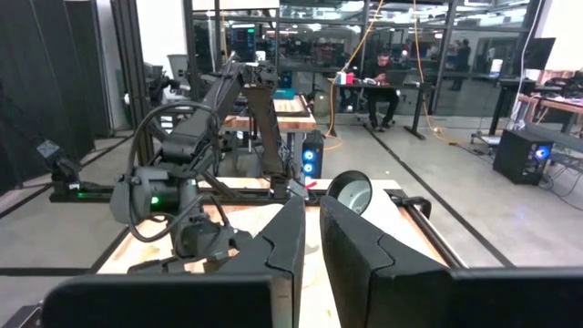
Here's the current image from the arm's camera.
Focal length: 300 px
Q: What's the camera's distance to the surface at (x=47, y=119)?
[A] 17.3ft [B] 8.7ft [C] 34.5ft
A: B
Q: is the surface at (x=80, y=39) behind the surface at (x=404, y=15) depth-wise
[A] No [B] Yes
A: A
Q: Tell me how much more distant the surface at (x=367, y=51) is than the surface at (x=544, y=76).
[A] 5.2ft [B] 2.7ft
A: B
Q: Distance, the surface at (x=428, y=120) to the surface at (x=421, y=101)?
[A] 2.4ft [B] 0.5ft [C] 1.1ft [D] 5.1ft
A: A
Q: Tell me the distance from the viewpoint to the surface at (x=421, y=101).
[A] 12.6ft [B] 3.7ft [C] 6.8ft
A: A
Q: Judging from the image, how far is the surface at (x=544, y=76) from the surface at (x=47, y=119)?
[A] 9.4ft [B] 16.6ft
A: B
